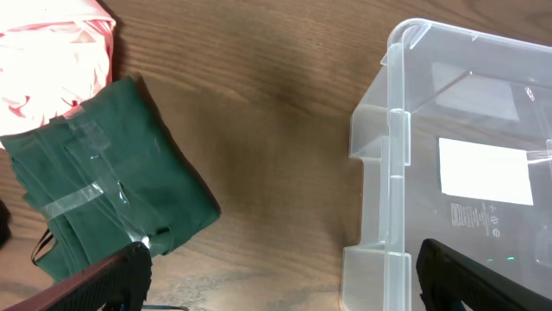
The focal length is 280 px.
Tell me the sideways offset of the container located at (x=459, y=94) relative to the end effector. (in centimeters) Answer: 20 cm to the right.
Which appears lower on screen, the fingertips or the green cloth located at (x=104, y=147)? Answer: The fingertips.
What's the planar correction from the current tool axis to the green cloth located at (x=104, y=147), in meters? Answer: 0.16 m to the left / 0.03 m down.
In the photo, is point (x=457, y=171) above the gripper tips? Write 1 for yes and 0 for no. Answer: 1.
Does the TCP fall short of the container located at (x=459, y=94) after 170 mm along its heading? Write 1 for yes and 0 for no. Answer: 1
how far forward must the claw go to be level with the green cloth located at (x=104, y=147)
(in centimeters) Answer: 16 cm.
